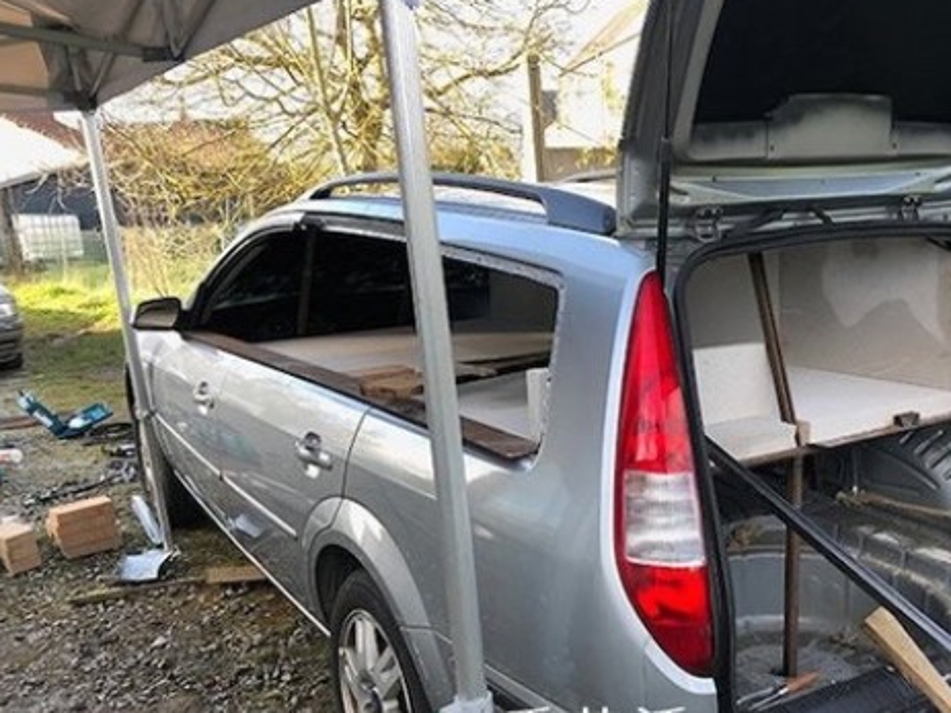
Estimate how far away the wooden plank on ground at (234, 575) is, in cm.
385.9
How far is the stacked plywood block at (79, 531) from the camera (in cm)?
432.0
